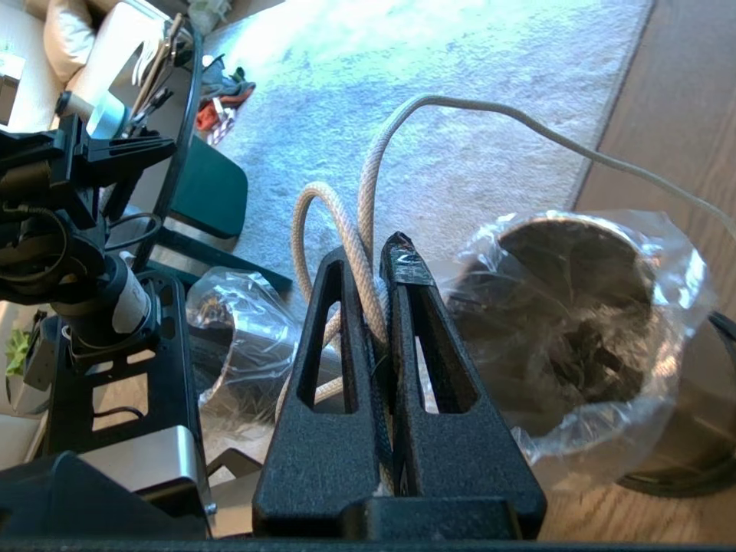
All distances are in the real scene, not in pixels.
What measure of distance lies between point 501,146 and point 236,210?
83.4 centimetres

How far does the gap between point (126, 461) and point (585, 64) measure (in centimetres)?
86.9

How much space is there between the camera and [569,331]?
60.7cm

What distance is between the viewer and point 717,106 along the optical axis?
672mm

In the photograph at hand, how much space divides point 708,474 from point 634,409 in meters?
0.30

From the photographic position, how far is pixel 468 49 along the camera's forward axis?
1.03m

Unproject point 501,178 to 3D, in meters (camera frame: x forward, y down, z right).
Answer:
(0.866, -0.168, 0.227)

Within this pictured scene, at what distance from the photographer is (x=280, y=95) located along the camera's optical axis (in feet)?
5.10

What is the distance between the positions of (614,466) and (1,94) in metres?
0.50

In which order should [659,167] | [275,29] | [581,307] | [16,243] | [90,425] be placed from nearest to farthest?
1. [16,243]
2. [90,425]
3. [581,307]
4. [659,167]
5. [275,29]

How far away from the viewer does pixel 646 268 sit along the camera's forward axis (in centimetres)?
36.7

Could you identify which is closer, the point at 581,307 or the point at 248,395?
the point at 581,307

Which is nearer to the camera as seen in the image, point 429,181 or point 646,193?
point 646,193

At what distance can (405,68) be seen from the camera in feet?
3.78

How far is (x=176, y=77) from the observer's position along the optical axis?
3.020 ft

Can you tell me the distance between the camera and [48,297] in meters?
0.46

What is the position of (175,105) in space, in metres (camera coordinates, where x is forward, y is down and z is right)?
(0.903, -0.321, -0.365)

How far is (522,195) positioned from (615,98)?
0.632 feet

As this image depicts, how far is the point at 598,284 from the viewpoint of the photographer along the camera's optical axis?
56.1 cm

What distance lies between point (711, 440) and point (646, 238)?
0.28 meters

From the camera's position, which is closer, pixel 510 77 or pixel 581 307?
pixel 581 307

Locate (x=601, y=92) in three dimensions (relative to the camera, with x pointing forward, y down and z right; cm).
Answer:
(79.1, -28.5, 36.0)

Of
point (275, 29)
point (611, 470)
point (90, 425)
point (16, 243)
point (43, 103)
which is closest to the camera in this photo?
point (611, 470)
